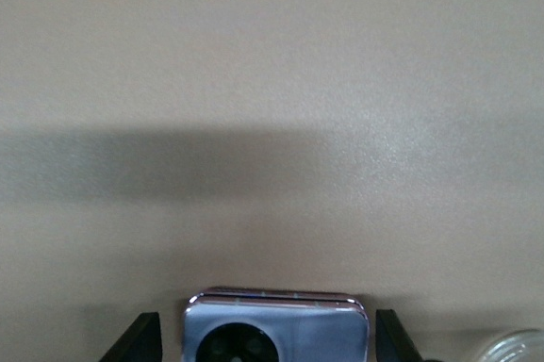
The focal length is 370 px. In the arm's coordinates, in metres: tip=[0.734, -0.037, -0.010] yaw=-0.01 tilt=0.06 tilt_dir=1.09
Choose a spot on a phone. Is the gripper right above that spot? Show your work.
Phone: at (264, 348)
Going straight down, the gripper lands at: (268, 317)
Error right in the image: about -0.001 m
Error up in the image: about -0.005 m
Image right, in the arm's axes = (cos(yaw), sin(yaw)) = (cos(-0.01), sin(-0.01)) = (1.000, -0.010)
Image up, in the arm's axes = (-sin(yaw), cos(yaw)) = (0.010, 1.000)
Move = error right * image right + error up * image up = -0.001 * (1.000, -0.010) + (-0.005) * (0.010, 1.000) = (-0.001, -0.005) m
Target = tip + move = (0.734, -0.037) + (-0.001, -0.005) = (0.733, -0.042) m
Distance to move = sqrt((-0.001)^2 + (-0.005)^2) = 0.005 m
Lined up (within 0.02 m)? 0.005 < 0.02, so yes
